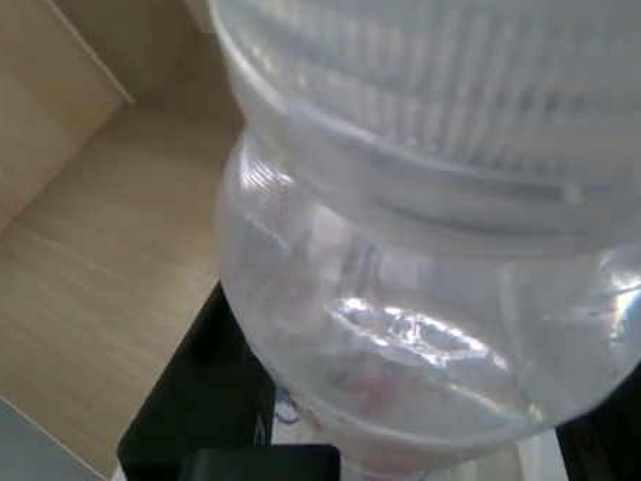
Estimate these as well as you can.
<question>Is the point at <118, 124> or the point at <32, 371> the nearer one?
A: the point at <32, 371> B: the point at <118, 124></question>
<answer>A</answer>
<question>The point at <81, 48> and the point at <81, 463>: which one is nearer to the camera?
A: the point at <81, 463> B: the point at <81, 48></question>
<answer>A</answer>
<question>Could you estimate how far the point at <126, 203> is from the camera?
A: 23.0 cm B: 10.7 cm C: 49.6 cm</question>
<answer>C</answer>
<question>Note to self: check how much farther the point at <82, 68> is from the camera than the point at <212, 181>.
A: 15.9 cm B: 8.2 cm C: 4.2 cm</question>
<answer>B</answer>
<question>how far is it the point at <126, 203> to the point at <32, 371>
A: 10.1 cm B: 17.7 cm C: 54.4 cm D: 31.0 cm</question>
<answer>B</answer>
